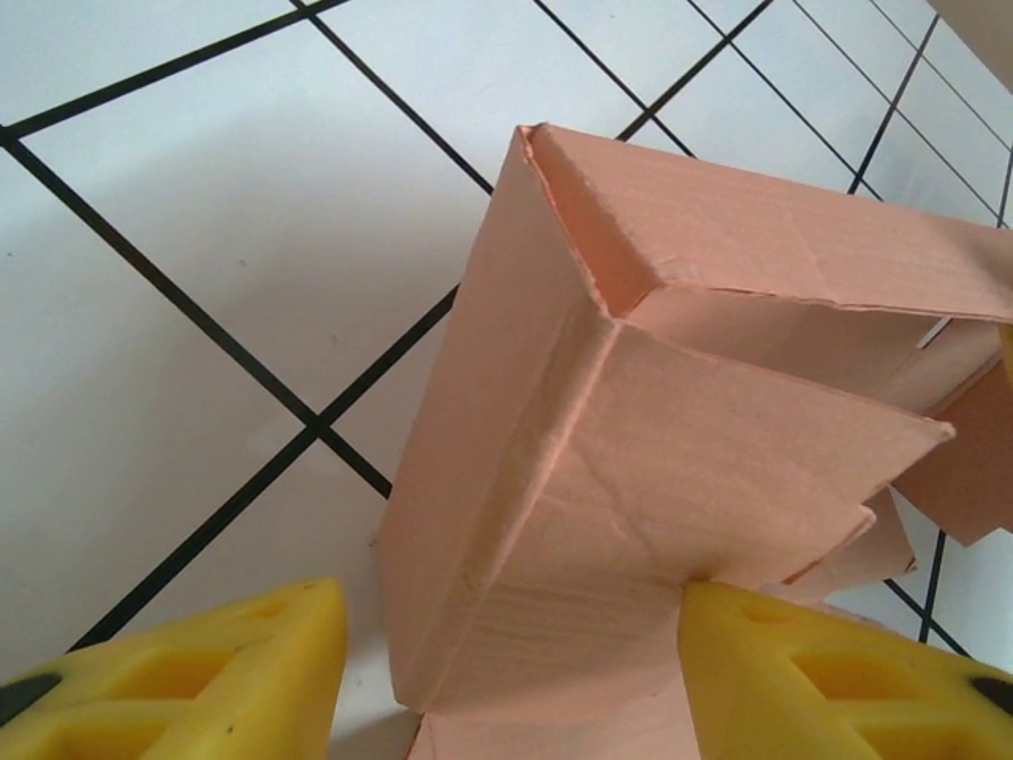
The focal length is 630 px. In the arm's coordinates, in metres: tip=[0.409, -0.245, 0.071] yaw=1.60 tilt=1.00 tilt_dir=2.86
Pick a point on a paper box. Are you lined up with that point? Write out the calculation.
Paper box: at (681, 380)
Where the gripper would land if lowered straight down: (512, 611)
Gap right in the image ≈ -0.001 m
Gap up in the image ≈ 0.018 m
Image right, in the arm's axes = (cos(yaw), sin(yaw)) = (cos(1.60), sin(1.60)) = (-0.029, 1.000)
Image up, in the arm's axes = (-sin(yaw), cos(yaw)) = (-1.000, -0.029)
Move = gap right * image right + gap up * image up = -0.001 * (-0.029, 1.000) + 0.018 * (-1.000, -0.029) = (-0.018, -0.002) m
New position = tip + move = (0.409, -0.245) + (-0.018, -0.002) = (0.391, -0.247) m
Distance to move = sqrt((-0.018)^2 + (-0.002)^2) = 0.018 m
Lined up (within 0.02 m)? 0.018 < 0.02, so yes
